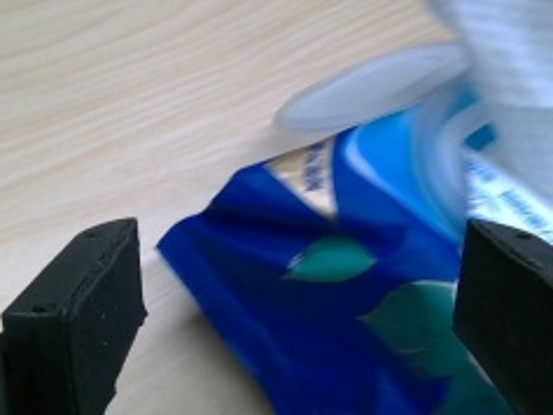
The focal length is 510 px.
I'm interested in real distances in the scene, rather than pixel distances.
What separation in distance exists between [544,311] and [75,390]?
0.069 metres

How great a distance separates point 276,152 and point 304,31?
0.097m

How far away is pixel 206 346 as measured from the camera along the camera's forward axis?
0.184m

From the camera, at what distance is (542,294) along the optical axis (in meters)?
0.076

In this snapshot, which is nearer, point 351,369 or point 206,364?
point 351,369

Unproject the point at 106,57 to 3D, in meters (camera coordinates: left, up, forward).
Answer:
(0.089, 0.079, 0.264)

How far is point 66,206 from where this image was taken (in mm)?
209

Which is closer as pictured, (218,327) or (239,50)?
(218,327)

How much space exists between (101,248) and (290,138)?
0.562 feet

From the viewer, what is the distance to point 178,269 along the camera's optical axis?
0.550 feet

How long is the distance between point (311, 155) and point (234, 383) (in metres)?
0.086

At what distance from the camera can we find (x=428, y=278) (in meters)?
0.125

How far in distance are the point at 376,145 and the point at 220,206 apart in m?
0.049

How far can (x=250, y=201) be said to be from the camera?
0.484 ft

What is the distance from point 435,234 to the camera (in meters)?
0.131

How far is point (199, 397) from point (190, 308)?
0.110ft

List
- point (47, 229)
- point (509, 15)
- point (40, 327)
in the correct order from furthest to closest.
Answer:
point (47, 229) > point (509, 15) > point (40, 327)

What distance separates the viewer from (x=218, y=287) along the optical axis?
16.0 centimetres

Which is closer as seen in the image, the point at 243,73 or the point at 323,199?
the point at 323,199

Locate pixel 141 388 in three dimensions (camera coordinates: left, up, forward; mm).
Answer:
(47, -63, 172)

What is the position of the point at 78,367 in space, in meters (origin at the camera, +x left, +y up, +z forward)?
(0.028, -0.022, 0.069)

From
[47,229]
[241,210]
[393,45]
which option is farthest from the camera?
[393,45]

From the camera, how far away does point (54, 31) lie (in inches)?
10.62
